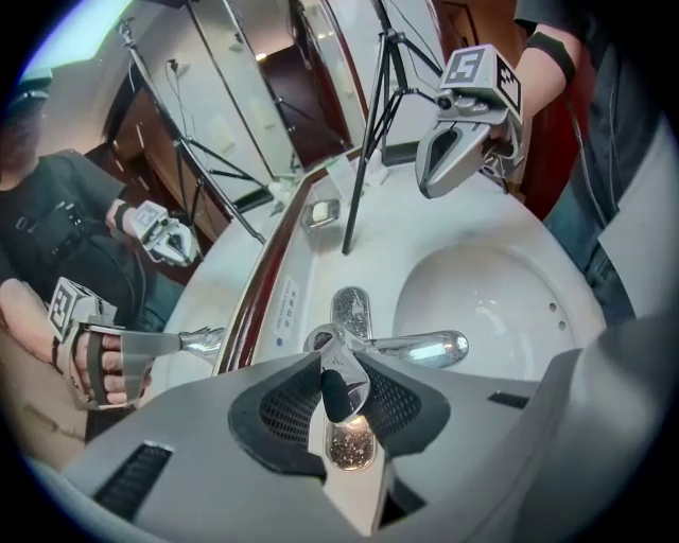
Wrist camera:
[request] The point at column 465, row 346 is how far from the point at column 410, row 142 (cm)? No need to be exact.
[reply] 78 cm
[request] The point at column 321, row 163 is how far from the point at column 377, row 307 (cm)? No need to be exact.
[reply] 45 cm
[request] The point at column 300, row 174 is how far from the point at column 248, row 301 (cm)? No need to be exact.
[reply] 42 cm
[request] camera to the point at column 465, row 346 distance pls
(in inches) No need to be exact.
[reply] 4 in
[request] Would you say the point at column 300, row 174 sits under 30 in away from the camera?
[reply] Yep
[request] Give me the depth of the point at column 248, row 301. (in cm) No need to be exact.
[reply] 17 cm
